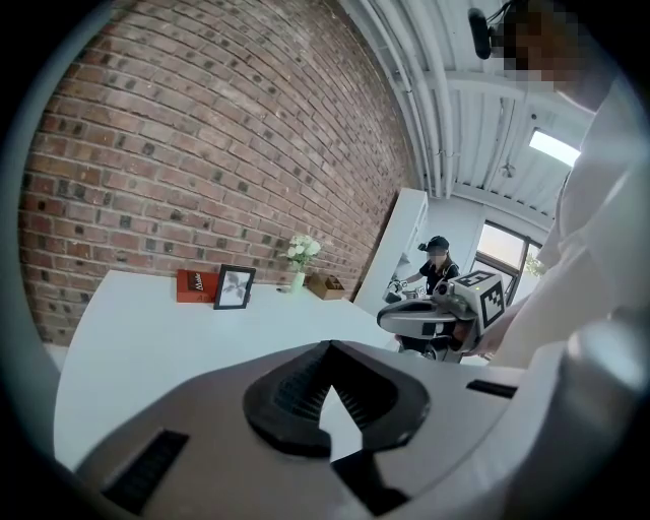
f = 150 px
Q1. Relative to the spot at pixel (x=316, y=327), how far back does the spot at pixel (x=299, y=189) sit?
A1. Approx. 0.12m.

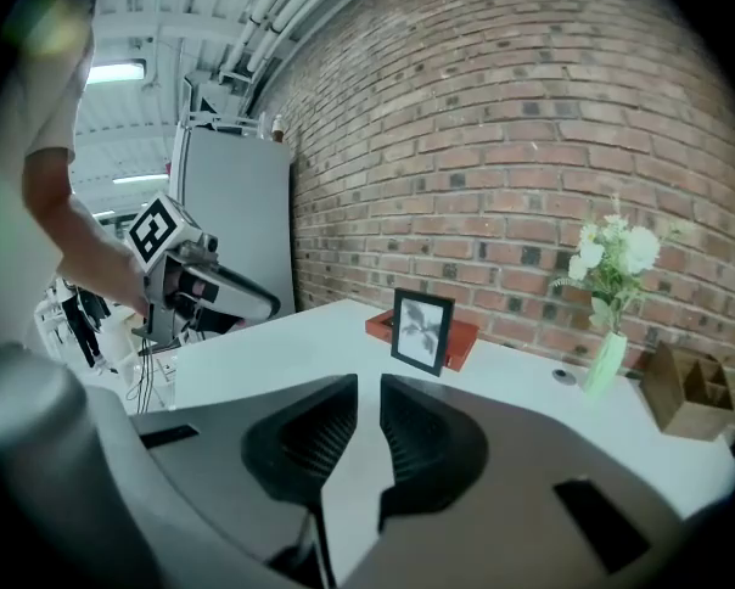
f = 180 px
Q2. Relative to the spot at pixel (x=458, y=226), how far back does the spot at pixel (x=290, y=327) sit?
A2. Approx. 0.09m.

